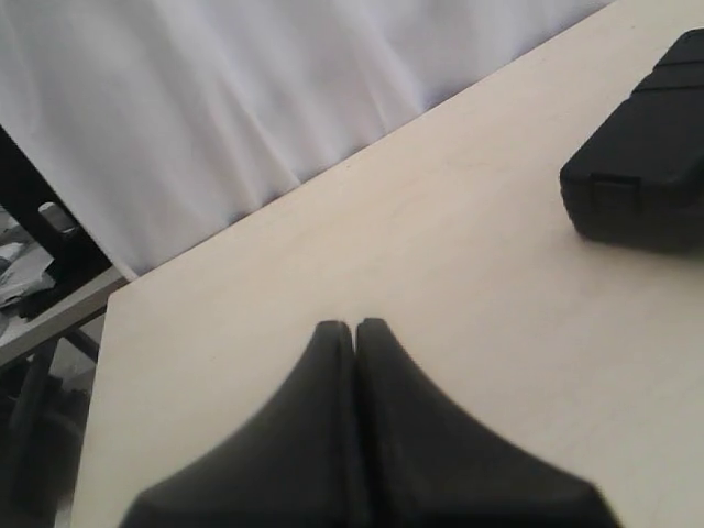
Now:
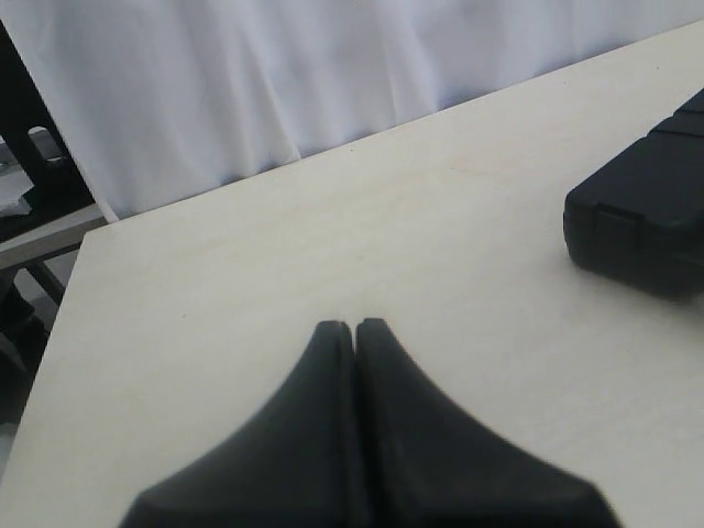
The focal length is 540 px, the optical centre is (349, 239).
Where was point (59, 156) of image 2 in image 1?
[72, 227]
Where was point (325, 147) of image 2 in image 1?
[322, 169]
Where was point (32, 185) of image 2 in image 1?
[52, 259]
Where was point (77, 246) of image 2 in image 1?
[105, 309]
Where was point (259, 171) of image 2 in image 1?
[263, 203]
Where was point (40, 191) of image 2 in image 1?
[60, 263]
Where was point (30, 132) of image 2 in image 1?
[40, 209]
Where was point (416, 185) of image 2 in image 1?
[415, 189]
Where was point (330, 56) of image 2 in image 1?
[309, 81]
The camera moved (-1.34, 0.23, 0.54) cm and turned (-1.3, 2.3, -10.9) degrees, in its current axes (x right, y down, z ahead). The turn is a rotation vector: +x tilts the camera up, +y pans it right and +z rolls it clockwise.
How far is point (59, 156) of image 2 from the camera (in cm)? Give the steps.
Match in image 1: (72, 227)
Lens distortion: small
Corrected for the turn = (72, 227) rotated by (1.3, -2.3, 10.9) degrees = (52, 159)
Parallax in x = 52 − 59 = -7 px, too small to triangulate
Estimated depth ≈ 73.3 cm
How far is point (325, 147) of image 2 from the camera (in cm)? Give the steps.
Match in image 1: (322, 169)
Lens distortion: small
Corrected for the turn = (322, 169) rotated by (1.3, -2.3, 10.9) degrees = (315, 150)
Parallax in x = 315 − 325 = -10 px
Pixels from centre = 315 − 349 = -34 px
Depth = (focal length × move right − pixels from centre × move ahead) / parallax = (540 × (-1.34) − (-34) × 0.54) / (-10) = (-723.6 − (-18.36)) / (-10) = -705.24 / (-10) = 70.5 cm
